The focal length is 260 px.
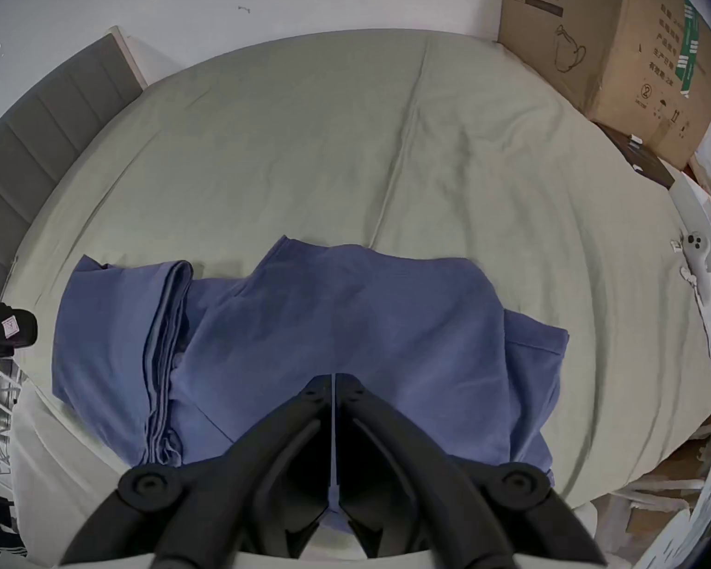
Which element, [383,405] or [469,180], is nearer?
[383,405]

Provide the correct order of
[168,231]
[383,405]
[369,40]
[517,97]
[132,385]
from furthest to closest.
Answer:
[369,40] → [517,97] → [168,231] → [132,385] → [383,405]

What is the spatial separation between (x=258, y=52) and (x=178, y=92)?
0.931 feet

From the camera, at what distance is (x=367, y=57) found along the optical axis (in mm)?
439

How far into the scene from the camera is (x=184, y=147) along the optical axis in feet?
1.067

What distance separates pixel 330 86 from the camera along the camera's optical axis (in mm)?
365

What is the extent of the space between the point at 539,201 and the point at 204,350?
336 mm

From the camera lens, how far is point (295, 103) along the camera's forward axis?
0.344 m

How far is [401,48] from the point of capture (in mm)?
469

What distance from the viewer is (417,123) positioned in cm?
29.6

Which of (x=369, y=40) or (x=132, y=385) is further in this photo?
(x=369, y=40)

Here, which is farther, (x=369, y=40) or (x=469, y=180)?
(x=369, y=40)

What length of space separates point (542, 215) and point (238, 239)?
309 millimetres

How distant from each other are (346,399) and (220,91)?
646mm

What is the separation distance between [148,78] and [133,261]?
1.209m

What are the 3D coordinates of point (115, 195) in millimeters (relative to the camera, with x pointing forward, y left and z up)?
(296, 398, 145)

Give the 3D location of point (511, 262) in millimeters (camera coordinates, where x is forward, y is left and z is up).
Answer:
(204, -136, 17)

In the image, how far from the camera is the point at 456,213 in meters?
0.229

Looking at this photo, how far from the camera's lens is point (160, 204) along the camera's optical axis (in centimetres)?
26.9

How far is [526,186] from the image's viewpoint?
0.242m

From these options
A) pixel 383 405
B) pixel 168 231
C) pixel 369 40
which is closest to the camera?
pixel 383 405

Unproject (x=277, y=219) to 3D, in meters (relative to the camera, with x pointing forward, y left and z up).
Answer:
(0.238, 0.074, 0.062)

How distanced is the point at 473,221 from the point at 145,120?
0.772 m
